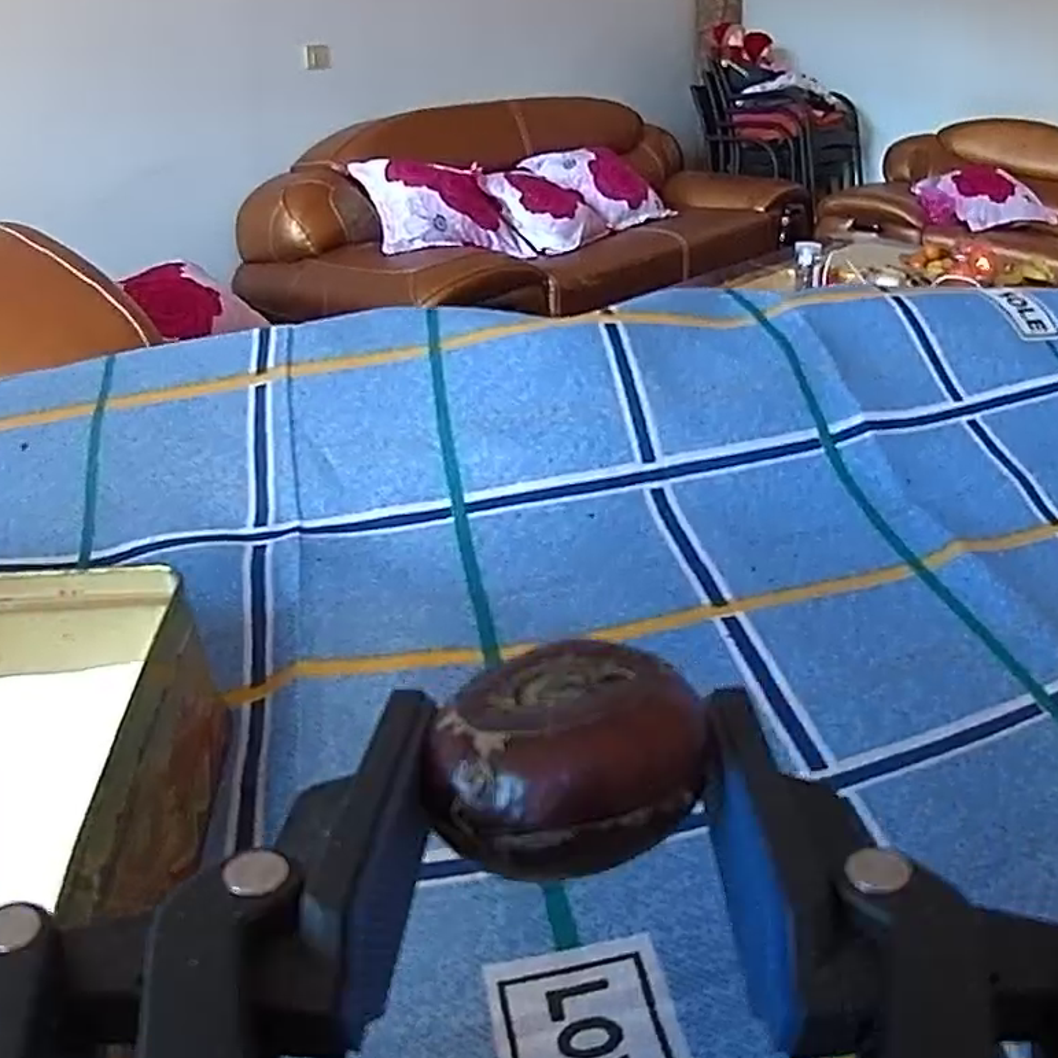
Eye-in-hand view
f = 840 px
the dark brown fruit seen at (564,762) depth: 10 centimetres
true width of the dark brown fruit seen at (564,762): 4 centimetres
